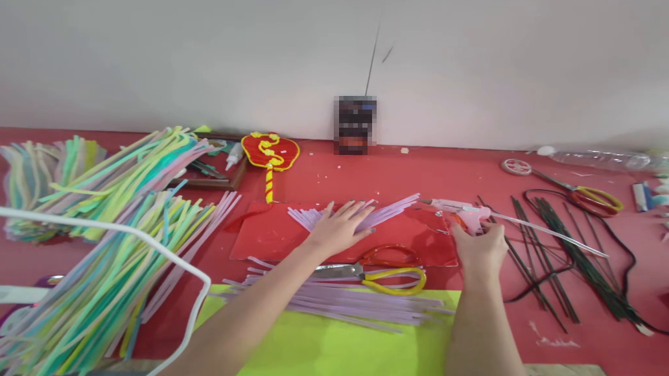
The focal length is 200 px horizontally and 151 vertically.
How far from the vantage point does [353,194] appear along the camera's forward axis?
1.468 feet

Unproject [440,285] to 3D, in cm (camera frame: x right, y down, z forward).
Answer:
(17.9, 21.7, 32.1)

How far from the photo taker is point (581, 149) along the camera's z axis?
1.767 feet

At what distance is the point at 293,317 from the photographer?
0.928 ft

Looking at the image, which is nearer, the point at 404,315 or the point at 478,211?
the point at 404,315

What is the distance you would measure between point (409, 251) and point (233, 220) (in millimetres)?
341

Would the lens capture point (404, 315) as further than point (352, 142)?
No

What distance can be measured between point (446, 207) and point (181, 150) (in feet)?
1.820

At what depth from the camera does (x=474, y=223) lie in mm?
346

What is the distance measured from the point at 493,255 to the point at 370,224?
0.638 feet

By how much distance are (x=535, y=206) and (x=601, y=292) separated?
0.225m

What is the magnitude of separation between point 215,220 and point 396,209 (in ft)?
1.169

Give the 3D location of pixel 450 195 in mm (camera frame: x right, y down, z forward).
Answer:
(268, 24, 462)

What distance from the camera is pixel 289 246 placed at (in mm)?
360

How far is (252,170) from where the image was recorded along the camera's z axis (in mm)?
497

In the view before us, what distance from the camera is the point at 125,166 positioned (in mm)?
409

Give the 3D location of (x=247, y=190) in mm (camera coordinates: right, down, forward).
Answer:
(-190, 9, 454)

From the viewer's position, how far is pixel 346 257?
13.57 inches

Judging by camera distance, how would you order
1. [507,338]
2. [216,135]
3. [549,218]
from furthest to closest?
[216,135] > [549,218] > [507,338]

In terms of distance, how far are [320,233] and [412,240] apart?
0.575 ft

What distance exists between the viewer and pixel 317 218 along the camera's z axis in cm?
39.5

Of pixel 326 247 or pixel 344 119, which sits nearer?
pixel 326 247

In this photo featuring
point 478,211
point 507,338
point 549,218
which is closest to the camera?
point 507,338
